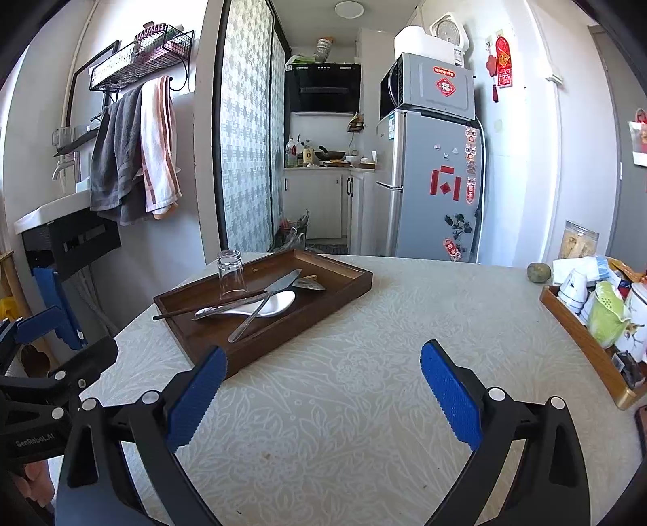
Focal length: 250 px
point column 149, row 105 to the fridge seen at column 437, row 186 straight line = 98.6 centimetres
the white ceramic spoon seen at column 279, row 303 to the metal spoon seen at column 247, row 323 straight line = 4.8 centimetres
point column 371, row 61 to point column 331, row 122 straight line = 78.7 centimetres
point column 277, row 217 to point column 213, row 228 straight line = 123.7 centimetres
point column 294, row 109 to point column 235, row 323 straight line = 252.6 centimetres
